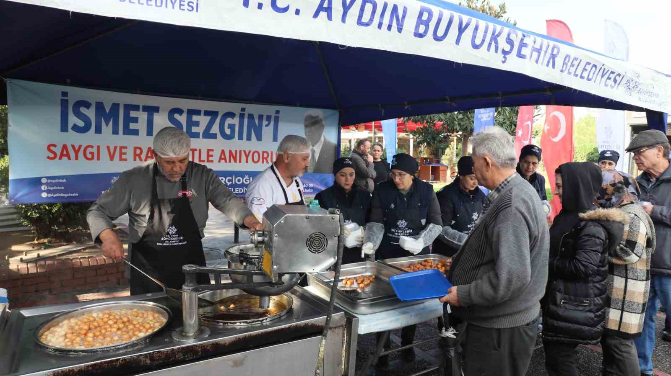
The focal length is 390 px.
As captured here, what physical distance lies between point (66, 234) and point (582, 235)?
5313mm

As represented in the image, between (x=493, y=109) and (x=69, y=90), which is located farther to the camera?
(x=493, y=109)

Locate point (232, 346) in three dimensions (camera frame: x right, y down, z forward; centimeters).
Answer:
(-38, 59, 146)

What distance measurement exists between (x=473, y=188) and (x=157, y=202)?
101 inches

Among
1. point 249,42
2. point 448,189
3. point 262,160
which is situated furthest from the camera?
point 262,160

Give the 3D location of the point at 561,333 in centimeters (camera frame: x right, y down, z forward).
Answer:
(130, 84, 227)

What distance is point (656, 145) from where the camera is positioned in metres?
3.05

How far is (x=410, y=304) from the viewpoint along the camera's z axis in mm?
2176

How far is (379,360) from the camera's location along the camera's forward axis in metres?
3.07

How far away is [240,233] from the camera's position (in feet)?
21.8

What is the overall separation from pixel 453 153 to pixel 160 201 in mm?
19010

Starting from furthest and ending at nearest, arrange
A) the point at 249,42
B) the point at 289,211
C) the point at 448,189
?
the point at 448,189 → the point at 249,42 → the point at 289,211

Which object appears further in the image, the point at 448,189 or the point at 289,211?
the point at 448,189

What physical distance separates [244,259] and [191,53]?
1953mm

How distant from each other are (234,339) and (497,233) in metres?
1.20

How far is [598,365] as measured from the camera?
3.32 meters

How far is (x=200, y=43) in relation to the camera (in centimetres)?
278

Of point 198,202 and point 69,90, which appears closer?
point 198,202

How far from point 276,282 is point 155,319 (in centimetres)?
54

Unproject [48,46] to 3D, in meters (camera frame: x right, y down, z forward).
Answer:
(-1.89, -0.93, 2.60)

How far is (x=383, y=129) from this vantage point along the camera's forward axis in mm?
8484

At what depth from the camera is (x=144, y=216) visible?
2.27 meters

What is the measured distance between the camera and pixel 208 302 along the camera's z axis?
1.82 m
